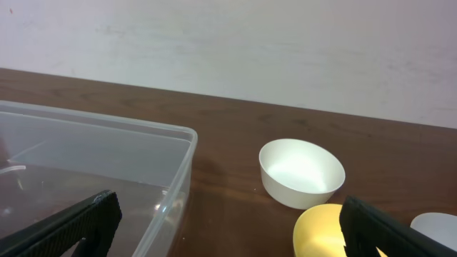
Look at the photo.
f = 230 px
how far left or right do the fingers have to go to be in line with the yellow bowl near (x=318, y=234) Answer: 108 millimeters right
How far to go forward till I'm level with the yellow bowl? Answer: 124 millimeters
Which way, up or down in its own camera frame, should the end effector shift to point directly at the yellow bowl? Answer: Down
